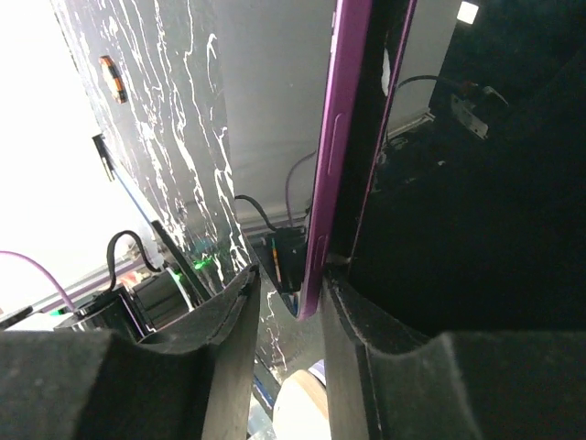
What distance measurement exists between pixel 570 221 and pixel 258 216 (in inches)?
5.40

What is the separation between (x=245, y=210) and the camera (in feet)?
0.636

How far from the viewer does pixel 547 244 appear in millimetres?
70

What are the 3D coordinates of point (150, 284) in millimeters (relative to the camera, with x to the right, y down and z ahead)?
(-173, 74, 433)

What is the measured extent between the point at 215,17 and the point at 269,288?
0.479ft

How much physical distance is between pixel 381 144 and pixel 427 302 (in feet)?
0.161

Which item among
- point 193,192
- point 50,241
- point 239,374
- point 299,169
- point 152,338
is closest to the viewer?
point 152,338

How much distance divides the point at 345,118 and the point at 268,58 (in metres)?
0.044

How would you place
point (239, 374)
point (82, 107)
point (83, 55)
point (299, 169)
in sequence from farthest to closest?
point (82, 107) > point (83, 55) > point (299, 169) > point (239, 374)

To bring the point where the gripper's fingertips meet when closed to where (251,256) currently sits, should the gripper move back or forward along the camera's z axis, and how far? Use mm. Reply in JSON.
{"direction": "forward", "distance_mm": 72}

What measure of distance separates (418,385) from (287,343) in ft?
0.688

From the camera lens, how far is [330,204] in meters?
0.111

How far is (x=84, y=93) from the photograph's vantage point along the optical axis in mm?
494

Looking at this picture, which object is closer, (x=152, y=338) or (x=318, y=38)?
(x=152, y=338)

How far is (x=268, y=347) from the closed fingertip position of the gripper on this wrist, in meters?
0.161

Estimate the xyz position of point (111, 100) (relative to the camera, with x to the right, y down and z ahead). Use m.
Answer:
(-0.185, -0.125, 0.360)

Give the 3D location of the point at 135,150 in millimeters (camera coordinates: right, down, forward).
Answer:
(-167, -77, 376)

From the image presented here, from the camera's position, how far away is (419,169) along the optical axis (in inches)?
3.42

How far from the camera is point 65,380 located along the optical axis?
3.1cm

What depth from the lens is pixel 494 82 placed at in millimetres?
64

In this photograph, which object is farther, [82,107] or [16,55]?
[82,107]

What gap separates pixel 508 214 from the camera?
0.242 ft

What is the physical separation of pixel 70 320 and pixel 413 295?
40.7cm

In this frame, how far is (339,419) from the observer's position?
0.293 feet

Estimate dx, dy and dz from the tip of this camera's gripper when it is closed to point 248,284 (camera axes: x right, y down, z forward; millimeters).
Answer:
(-13, 0, -33)

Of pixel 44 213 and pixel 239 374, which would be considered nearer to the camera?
pixel 239 374

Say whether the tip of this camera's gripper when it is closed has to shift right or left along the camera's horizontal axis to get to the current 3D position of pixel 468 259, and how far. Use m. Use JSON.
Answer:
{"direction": "right", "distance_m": 0.044}
